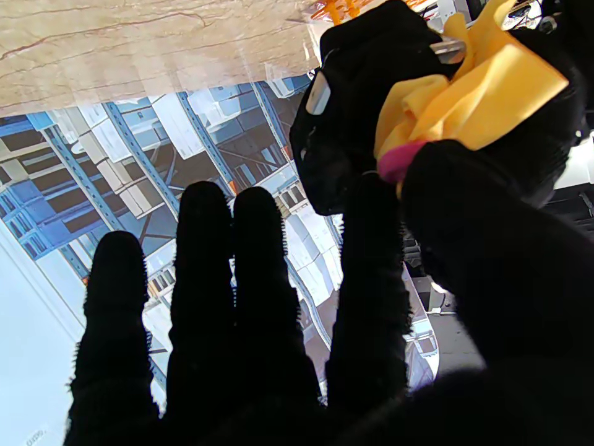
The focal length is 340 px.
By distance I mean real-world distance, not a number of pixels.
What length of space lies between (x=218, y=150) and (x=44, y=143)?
29.8cm

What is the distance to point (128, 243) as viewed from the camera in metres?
0.11

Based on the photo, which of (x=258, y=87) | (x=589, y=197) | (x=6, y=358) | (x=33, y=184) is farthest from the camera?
(x=589, y=197)

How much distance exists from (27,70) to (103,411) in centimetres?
35.1

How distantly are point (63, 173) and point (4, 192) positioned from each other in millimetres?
71

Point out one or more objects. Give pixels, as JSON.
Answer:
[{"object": "cloth", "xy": [476, 93]}, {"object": "pink band", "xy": [396, 163]}]

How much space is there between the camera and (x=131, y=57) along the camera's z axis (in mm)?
369

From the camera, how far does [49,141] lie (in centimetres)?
41.0

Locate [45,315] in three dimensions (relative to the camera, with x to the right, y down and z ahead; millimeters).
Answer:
(-286, 106, 358)

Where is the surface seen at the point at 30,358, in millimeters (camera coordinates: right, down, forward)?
(-289, 147, 338)

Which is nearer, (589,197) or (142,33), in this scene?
(142,33)

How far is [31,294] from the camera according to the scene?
1.161 ft

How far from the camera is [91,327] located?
0.330 feet

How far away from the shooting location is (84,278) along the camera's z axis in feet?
1.30

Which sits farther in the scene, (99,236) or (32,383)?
(99,236)

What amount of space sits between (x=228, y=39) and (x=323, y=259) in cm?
52.3

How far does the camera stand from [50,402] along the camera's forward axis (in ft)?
1.12

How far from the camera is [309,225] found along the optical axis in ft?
2.65
